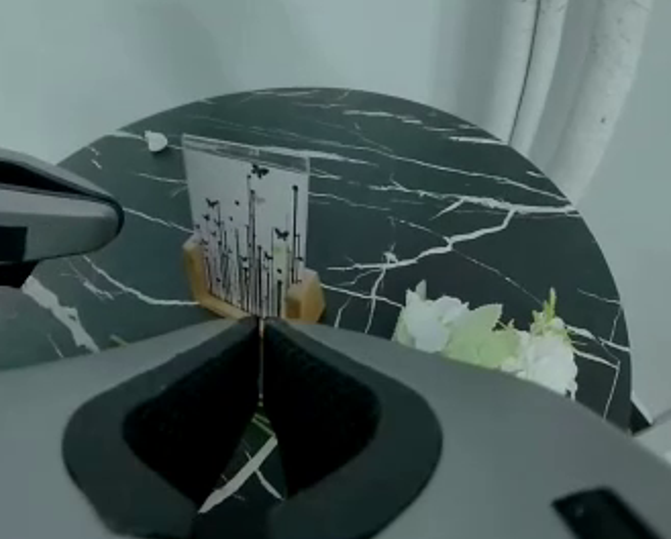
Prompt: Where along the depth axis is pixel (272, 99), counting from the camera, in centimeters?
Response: 51.1

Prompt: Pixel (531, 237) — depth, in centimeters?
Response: 29.3

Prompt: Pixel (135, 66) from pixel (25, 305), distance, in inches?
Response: 18.6

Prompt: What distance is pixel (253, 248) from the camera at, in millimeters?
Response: 200

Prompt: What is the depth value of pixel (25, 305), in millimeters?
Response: 228

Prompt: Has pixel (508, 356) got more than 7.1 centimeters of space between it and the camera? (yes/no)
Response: yes

